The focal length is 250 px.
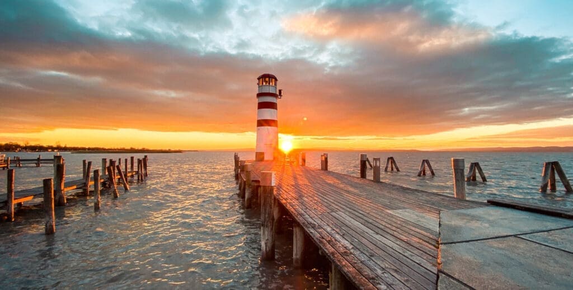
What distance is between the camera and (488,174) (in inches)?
1249

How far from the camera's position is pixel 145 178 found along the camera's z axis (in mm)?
26172

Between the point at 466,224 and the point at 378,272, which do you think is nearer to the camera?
the point at 378,272

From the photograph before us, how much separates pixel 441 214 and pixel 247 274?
15.0 ft

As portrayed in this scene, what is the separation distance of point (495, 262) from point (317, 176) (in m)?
10.8

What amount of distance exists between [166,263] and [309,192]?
4696mm

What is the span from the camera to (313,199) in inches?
293

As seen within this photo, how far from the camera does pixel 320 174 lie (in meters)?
14.6

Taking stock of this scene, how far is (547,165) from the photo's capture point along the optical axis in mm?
18172

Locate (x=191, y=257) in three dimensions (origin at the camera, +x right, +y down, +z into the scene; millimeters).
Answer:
(-2710, 3186, 7164)

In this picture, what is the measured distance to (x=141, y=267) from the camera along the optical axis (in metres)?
6.49

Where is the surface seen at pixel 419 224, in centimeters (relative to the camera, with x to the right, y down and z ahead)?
(249, 149, 472)

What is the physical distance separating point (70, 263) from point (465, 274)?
347 inches

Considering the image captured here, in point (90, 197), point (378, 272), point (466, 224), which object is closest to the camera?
point (378, 272)

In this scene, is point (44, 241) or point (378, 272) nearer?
point (378, 272)

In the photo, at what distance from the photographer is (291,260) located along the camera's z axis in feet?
22.2

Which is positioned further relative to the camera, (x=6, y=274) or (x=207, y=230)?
(x=207, y=230)

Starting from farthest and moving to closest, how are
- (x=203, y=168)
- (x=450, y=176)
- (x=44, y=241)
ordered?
(x=203, y=168), (x=450, y=176), (x=44, y=241)

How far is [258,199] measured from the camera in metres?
13.8

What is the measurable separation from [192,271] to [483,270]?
6.04 meters

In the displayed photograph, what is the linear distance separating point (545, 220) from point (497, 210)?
0.97 meters

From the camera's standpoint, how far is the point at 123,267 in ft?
21.2

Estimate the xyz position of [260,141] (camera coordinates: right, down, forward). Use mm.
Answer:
(-2535, -300, 24578)
